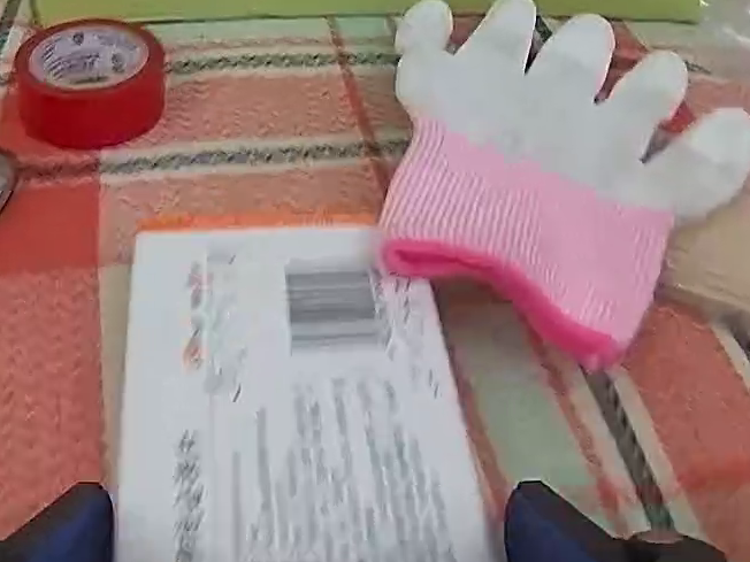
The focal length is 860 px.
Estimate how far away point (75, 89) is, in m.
0.24
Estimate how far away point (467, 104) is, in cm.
24.3
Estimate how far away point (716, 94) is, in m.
0.30
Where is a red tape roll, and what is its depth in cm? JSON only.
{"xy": [86, 78], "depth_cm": 24.0}
